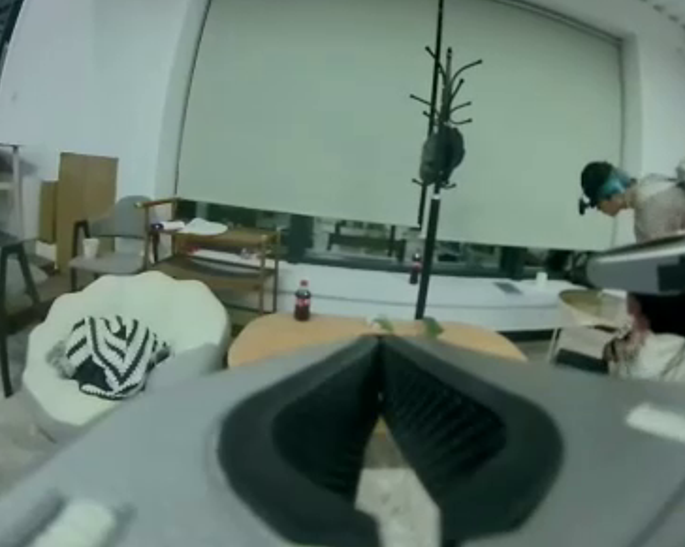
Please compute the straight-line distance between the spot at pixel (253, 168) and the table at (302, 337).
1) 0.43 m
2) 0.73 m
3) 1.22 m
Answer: 3
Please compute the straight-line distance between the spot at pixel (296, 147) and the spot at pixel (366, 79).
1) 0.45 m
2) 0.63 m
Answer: 2
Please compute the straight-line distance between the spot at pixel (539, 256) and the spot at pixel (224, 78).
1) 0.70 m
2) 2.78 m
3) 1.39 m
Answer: 2
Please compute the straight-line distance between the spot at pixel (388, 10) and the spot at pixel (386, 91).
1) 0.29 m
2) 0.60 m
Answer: 2
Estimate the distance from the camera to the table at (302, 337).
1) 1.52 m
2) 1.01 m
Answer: 2
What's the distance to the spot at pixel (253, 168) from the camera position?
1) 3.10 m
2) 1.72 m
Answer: 2
